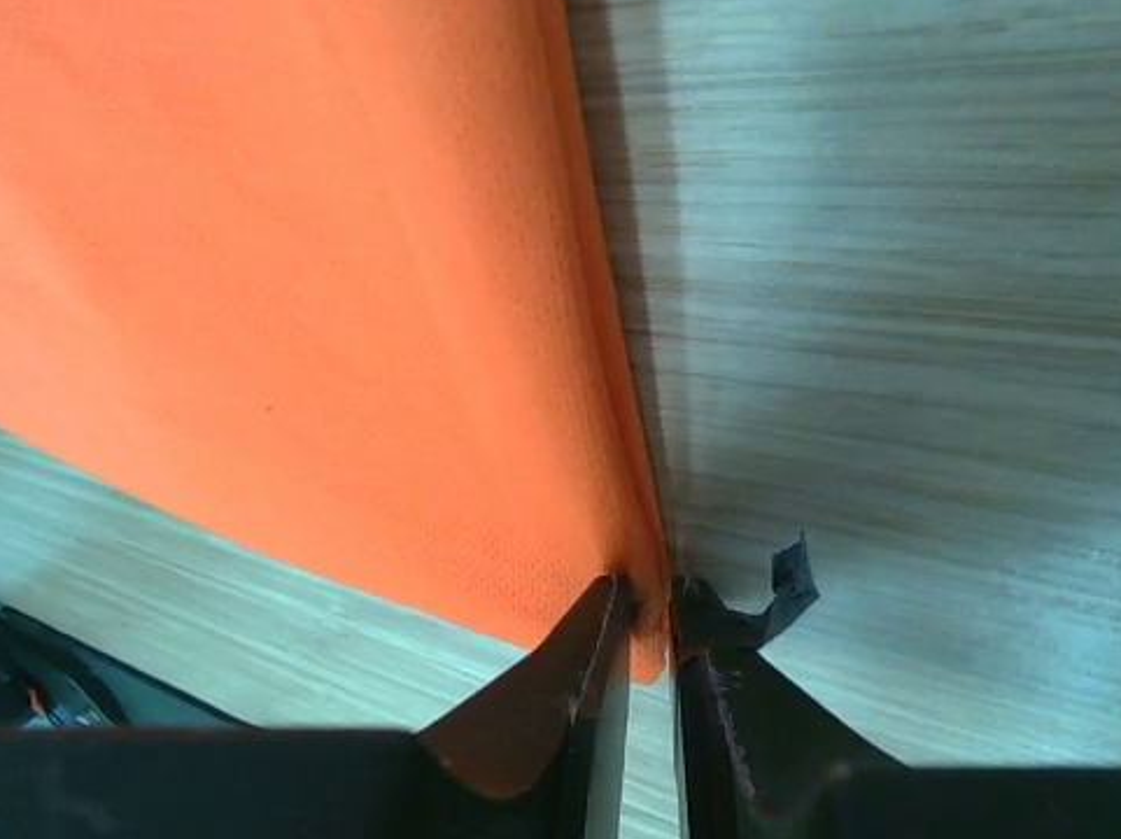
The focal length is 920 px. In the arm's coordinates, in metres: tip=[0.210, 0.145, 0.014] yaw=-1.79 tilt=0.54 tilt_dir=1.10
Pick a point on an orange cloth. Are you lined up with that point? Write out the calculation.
Orange cloth: pixel (259, 250)
Where the gripper would land: (649, 593)
Error right in the picture: about -0.071 m
Error up in the picture: about 0.044 m
Picture right, in the arm's axes = (cos(yaw), sin(yaw)) = (cos(-1.79), sin(-1.79)) = (-0.217, -0.976)
Picture up, in the arm's axes = (-sin(yaw), cos(yaw)) = (0.976, -0.217)
Move = error right * picture right + error up * picture up = -0.071 * (-0.217, -0.976) + 0.044 * (0.976, -0.217) = (0.058, 0.060) m
Goal = tip + move = (0.210, 0.145) + (0.058, 0.060) = (0.268, 0.205) m
Distance to move = sqrt(0.058^2 + 0.060^2) = 0.083 m
Lined up (within 0.02 m)? 0.083 >= 0.02, so no
